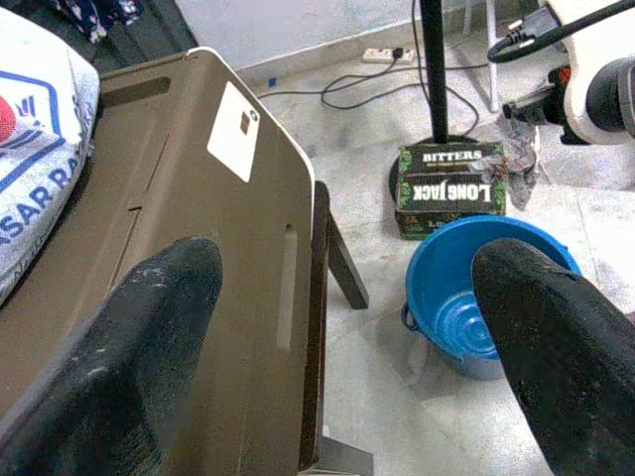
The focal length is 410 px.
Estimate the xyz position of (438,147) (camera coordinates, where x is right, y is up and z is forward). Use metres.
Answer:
(0.276, 0.211, 0.948)

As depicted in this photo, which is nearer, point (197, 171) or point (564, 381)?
point (564, 381)

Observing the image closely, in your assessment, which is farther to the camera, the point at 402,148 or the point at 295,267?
the point at 402,148

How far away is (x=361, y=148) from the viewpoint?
3.964 ft

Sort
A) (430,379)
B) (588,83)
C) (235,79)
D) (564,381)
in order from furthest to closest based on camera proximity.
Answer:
(430,379) → (235,79) → (588,83) → (564,381)

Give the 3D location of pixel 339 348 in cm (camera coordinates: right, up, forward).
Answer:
(4.5, -25.5, 93.1)

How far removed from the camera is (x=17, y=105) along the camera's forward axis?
0.278 metres

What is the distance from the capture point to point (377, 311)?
0.950 metres

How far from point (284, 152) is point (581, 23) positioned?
289mm

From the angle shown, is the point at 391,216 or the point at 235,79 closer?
the point at 235,79

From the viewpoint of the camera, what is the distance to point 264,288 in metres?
0.352

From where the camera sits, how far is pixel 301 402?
364 millimetres

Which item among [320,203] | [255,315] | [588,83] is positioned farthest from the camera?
[320,203]

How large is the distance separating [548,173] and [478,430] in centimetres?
65.2

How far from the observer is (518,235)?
72.6 centimetres

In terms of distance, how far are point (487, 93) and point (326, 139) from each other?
49.9cm

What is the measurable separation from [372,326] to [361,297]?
8.0 cm

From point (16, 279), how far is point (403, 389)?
2.459 ft

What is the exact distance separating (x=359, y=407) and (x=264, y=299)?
61.3cm

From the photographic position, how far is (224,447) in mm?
266

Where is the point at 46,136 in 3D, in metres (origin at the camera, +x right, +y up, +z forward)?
(-0.194, 0.072, 0.286)

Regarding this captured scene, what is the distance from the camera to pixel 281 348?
13.90 inches

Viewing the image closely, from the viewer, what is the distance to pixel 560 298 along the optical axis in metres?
0.069
